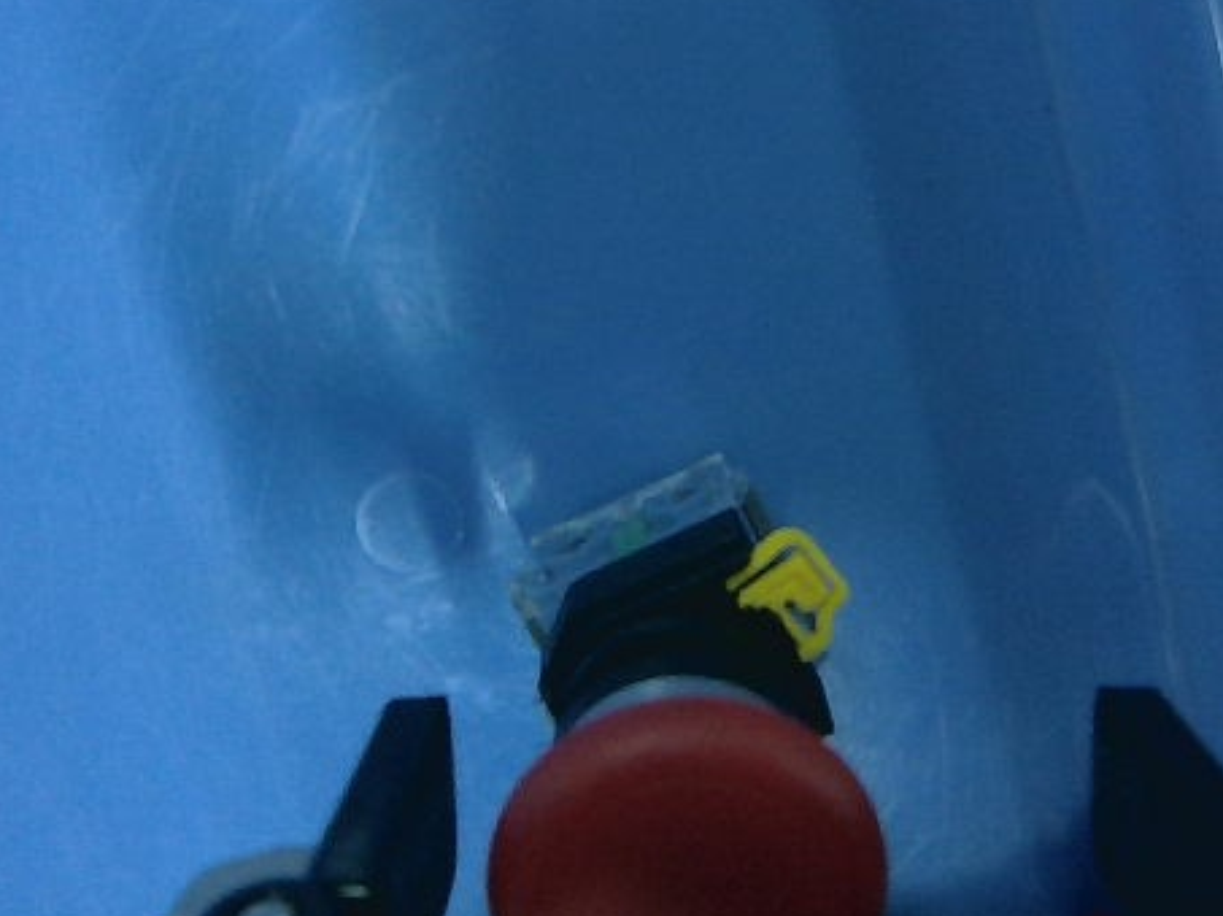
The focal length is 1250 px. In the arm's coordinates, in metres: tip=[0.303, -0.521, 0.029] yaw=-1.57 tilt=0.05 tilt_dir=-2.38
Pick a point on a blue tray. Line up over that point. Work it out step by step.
Blue tray: pixel (406, 95)
Where the gripper would land: (744, 634)
Offset right in the picture: about -0.047 m
Offset up in the picture: about 0.082 m
Picture right, in the arm's axes = (cos(yaw), sin(yaw)) = (cos(-1.57), sin(-1.57)) = (0.001, -1.000)
Picture up, in the arm's axes = (-sin(yaw), cos(yaw)) = (1.000, 0.001)
Move = offset right * picture right + offset up * picture up = -0.047 * (0.001, -1.000) + 0.082 * (1.000, 0.001) = (0.082, 0.047) m
Goal = tip + move = (0.303, -0.521) + (0.082, 0.047) = (0.385, -0.474) m
Distance to move = sqrt(0.082^2 + 0.047^2) = 0.095 m
Lined up already (within 0.02 m)? 0.095 >= 0.02, so no
